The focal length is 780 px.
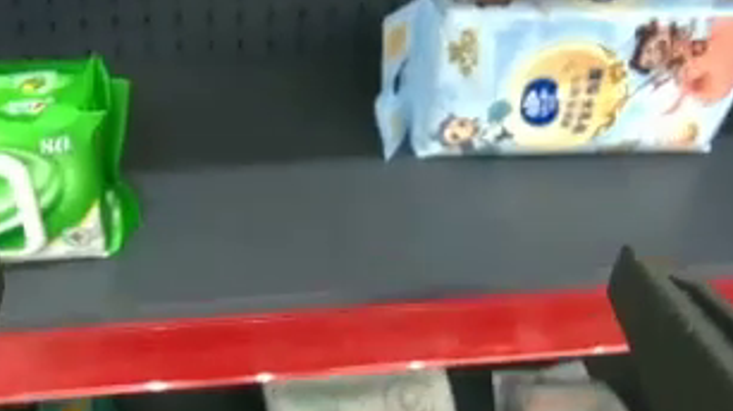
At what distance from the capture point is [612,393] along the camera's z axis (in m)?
0.89

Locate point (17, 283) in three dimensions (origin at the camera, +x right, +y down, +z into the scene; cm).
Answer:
(-18.9, 4.1, 40.4)

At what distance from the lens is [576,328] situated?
44.3 centimetres

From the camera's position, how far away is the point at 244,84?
612mm

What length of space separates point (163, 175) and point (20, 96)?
0.444ft

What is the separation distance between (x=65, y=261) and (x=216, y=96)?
0.688ft

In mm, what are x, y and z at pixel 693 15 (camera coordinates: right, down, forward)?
(185, -107, 505)

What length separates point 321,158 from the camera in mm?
530

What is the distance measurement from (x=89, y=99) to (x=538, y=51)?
266 mm

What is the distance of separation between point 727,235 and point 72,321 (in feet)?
1.22

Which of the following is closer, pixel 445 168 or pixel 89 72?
pixel 89 72

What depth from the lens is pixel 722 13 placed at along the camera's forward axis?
1.664ft

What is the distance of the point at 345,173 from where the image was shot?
518 millimetres

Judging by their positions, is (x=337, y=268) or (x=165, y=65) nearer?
(x=337, y=268)

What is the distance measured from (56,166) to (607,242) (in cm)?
30.7

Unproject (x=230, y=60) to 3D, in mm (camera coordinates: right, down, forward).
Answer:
(-112, -115, 641)

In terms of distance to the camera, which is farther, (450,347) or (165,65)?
(165,65)

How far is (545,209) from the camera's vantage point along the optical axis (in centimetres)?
49.8

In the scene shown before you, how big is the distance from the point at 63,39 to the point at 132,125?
11.7 cm

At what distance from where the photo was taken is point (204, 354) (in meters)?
0.40

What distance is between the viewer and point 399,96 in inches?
20.54
